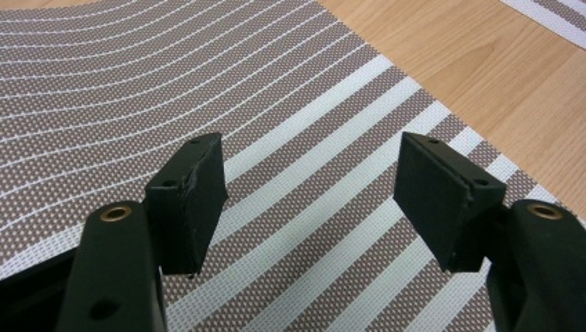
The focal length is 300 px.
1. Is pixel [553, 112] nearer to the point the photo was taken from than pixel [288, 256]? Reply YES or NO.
NO.
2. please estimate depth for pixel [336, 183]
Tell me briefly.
16 cm from the camera.
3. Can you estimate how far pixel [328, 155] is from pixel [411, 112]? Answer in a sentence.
That's roughly 6 cm.
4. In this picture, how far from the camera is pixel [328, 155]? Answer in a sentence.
Its depth is about 16 cm.
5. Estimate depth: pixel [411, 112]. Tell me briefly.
18 cm.
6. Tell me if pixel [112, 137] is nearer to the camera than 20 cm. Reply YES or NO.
YES.
